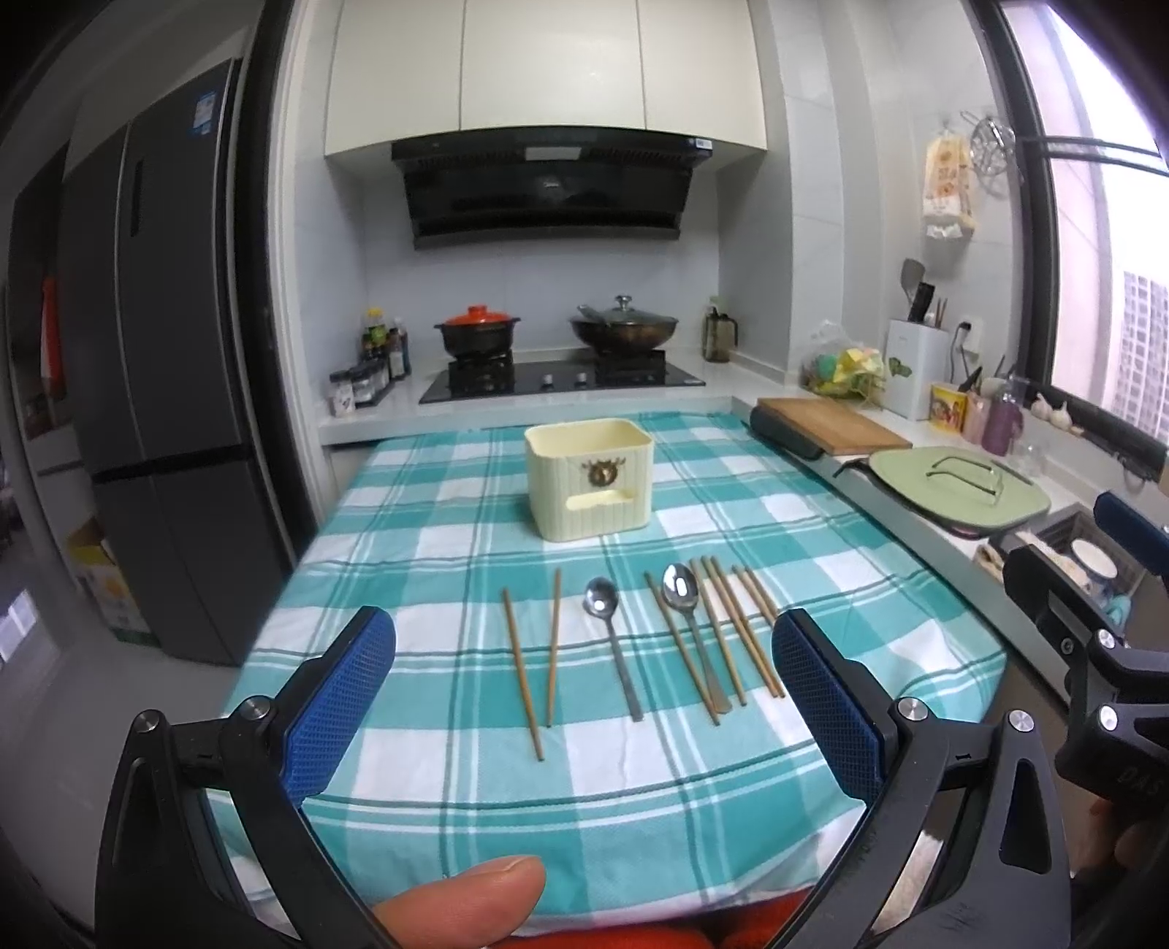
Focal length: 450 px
**Wider than 40 centimeters? I mean the cream utensil holder. Format: JSON**
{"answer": false}

**Identify the one closer to the camera: the cream utensil holder or the teal checked cloth. Format: JSON**
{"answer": "teal checked cloth"}

**How much distance lies between the cream utensil holder at pixel 590,472 and the teal checked cloth at pixel 667,815, point to point? I need it in centimetres. Format: JSON**
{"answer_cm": 40.1}

